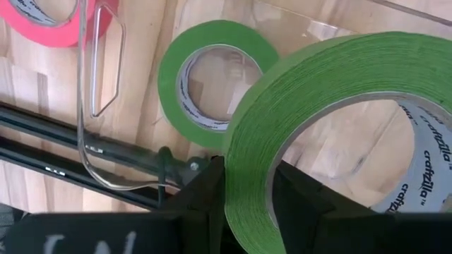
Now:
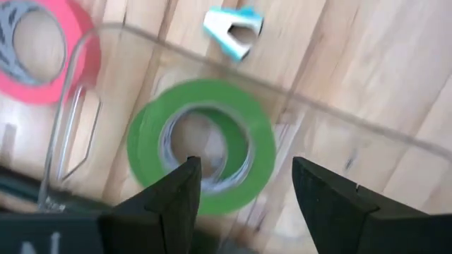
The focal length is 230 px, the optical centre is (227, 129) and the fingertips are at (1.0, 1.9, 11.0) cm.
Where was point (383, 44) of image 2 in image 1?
out of view
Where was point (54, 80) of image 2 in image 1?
[71, 17]
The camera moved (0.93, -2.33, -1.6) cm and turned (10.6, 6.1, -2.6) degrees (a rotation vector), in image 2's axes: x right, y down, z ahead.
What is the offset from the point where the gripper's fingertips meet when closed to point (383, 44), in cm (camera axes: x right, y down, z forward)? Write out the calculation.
In image 1: out of view, so can't triangulate
Depth by eye ~ 22.0 cm
Right of the camera ~ 15.2 cm
Down from the camera ~ -8.2 cm
Offset = (right, down, depth) - fingertips = (15.2, -8.2, 22.0) - (1.0, 1.9, 11.0) = (14.2, -10.1, 11.0) cm
Between the fingers? no
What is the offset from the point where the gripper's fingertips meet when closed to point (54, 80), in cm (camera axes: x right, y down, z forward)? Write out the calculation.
In image 1: (71, 17)
Lens distortion: small
With the camera's turn undone = (71, 17) rotated by (-10.6, -6.1, 2.6) degrees = (51, 52)
Parallax in y = 52 - 80 = -28 px
Pixels from centre = 52 - 129 = -77 px
Depth = (focal length * move down - pixels from centre * move ahead) / parallax = (230 * (-2.33) - (-77) * (-1.6)) / (-28) = (-535.9 - 123.2) / (-28) = -659.1 / (-28) = 23.5 cm
Right of the camera ~ -18.0 cm
Down from the camera ~ -5.1 cm
Offset = (right, down, depth) - fingertips = (-18.0, -5.1, 23.5) - (1.0, 1.9, 11.0) = (-19.0, -7.0, 12.5) cm
Between the fingers? no
